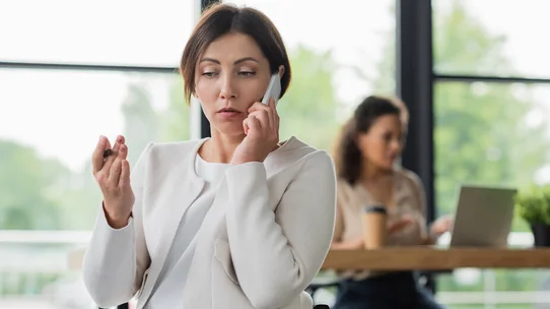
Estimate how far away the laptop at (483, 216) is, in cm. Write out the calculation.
Edges: (454, 216), (513, 216)
Actual span ~ 19.7 cm
Span in the image = 513 - 454 = 59 px
Focal length ~ 1650 px
Distance = focal length * actual span / span in the image = 1650 * 19.7 / 59 = 550.9 cm
